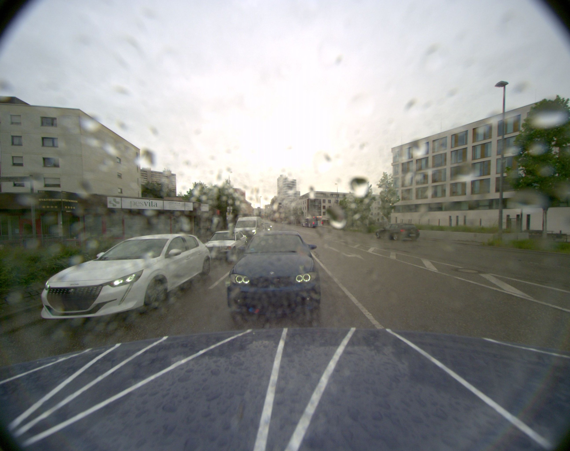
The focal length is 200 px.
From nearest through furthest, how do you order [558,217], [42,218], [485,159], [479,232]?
[479,232]
[42,218]
[558,217]
[485,159]

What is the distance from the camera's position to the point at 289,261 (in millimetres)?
4192

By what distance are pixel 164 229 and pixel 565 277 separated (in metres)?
23.9

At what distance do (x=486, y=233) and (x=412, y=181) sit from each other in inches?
1551

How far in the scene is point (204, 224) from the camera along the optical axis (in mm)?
34861

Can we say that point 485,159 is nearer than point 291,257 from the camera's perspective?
No

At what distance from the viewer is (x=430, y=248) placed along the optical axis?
11.9 m

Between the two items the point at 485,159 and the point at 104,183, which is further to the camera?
the point at 485,159

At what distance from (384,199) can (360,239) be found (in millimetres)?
7773

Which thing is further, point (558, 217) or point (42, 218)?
point (558, 217)

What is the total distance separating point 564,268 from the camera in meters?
6.97

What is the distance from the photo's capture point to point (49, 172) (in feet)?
89.6

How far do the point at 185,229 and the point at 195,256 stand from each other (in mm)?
20794

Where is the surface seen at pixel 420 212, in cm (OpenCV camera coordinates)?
(3089, -350, 4612)

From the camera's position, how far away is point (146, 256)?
5.26 m

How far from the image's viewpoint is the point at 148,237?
18043mm

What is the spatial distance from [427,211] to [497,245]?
3864cm

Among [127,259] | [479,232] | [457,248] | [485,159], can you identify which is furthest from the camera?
[485,159]

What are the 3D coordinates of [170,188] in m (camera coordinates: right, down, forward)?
(-42.81, -14.39, 74.12)

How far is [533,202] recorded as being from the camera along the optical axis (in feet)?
36.6

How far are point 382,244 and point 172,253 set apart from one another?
13756mm

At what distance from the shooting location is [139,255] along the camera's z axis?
533 centimetres

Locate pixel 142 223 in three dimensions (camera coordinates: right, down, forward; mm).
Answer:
(-12685, -345, 17643)
